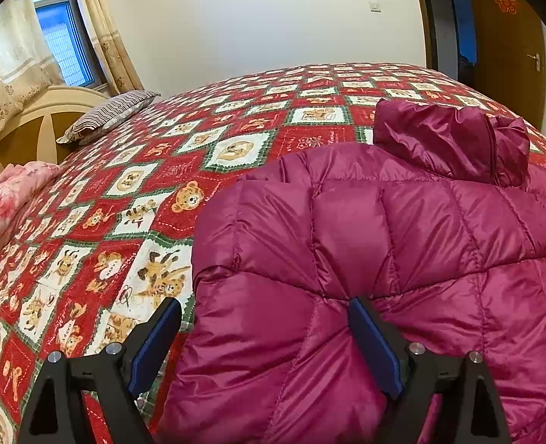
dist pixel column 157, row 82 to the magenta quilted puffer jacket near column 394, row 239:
2.31 metres
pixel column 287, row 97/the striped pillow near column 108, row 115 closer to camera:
pixel column 287, row 97
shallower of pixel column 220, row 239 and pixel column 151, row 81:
pixel column 220, row 239
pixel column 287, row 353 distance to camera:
0.08 metres
